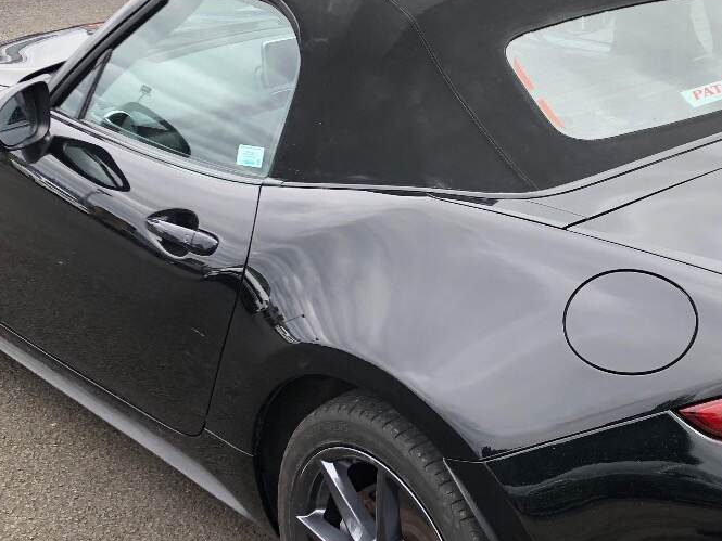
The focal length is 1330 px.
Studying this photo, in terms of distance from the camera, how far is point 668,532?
1.98 meters

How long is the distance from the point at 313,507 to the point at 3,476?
4.34 ft

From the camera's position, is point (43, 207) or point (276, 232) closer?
point (276, 232)

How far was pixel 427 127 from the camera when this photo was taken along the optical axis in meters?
2.53

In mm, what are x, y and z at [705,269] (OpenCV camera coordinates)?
(556, -1, 2117)

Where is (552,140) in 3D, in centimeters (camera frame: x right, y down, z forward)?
(36, -25, 250)

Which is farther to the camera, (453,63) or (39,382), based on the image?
(39,382)

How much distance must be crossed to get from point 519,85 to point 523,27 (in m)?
0.18

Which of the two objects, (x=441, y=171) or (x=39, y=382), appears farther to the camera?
(x=39, y=382)

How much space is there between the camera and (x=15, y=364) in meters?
4.36

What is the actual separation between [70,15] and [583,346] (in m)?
8.47

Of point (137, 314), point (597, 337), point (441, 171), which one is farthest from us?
point (137, 314)

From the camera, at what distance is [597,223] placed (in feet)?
7.47

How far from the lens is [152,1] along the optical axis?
3300 millimetres

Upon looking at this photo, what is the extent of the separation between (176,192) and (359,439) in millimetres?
830

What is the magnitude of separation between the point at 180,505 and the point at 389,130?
134cm

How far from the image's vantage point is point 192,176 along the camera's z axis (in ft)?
9.65

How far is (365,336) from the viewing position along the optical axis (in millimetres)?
2344

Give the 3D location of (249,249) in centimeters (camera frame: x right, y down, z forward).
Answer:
(-22, -4, 267)

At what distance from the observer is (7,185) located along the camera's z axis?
3.55m

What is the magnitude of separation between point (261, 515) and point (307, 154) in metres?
0.78

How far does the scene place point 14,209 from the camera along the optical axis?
11.6 ft

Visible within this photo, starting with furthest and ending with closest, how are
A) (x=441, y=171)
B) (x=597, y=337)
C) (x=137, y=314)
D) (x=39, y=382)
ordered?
(x=39, y=382)
(x=137, y=314)
(x=441, y=171)
(x=597, y=337)
